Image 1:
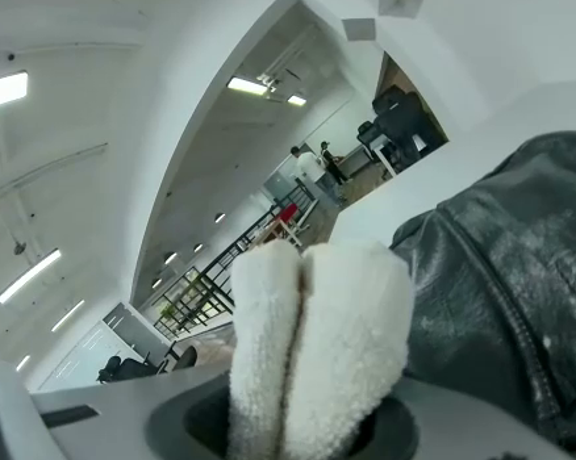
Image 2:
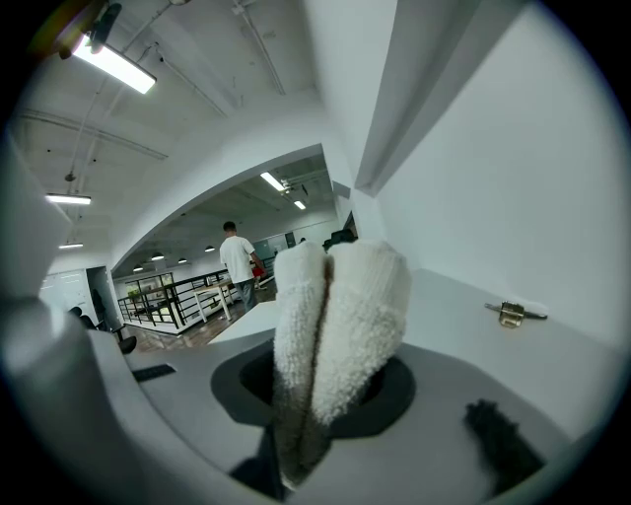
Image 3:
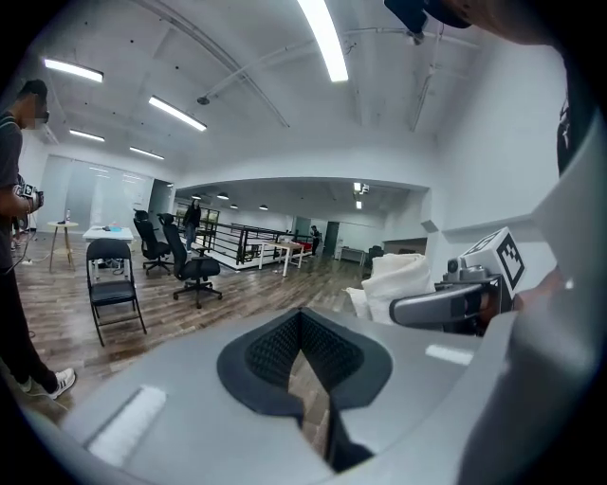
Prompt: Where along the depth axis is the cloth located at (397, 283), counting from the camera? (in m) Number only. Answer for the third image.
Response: 0.13

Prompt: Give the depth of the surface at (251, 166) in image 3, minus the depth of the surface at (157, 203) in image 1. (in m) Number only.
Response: 0.60

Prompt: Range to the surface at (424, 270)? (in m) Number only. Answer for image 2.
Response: 0.68

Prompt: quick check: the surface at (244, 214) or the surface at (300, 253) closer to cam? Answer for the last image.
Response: surface at (300, 253)

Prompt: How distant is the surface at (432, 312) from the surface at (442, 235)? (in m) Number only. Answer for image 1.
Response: 0.08

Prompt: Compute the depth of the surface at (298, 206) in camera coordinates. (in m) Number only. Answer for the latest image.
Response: 5.55

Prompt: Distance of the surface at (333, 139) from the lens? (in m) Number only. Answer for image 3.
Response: 2.33

